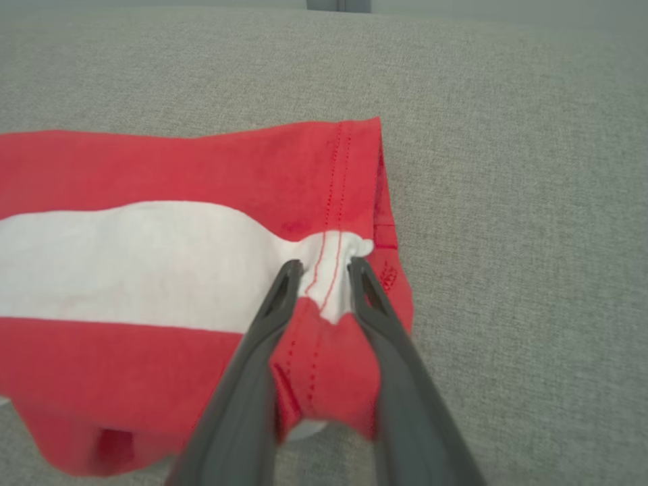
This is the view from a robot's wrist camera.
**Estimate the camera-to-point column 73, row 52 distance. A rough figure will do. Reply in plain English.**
The camera sees point column 73, row 52 at a depth of 258 millimeters.

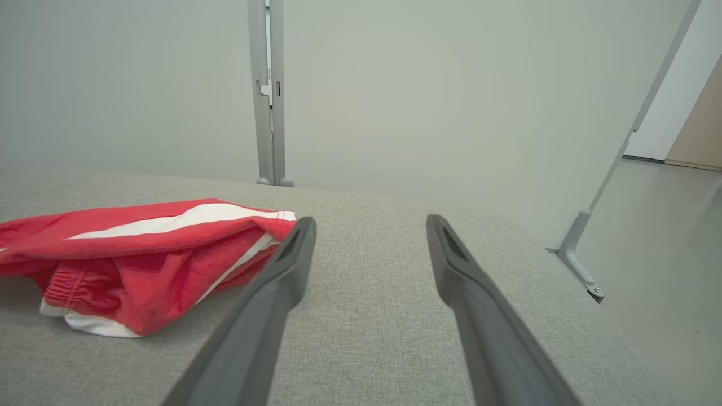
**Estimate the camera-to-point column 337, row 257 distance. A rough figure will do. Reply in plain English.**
The camera sees point column 337, row 257 at a depth of 319 millimeters.

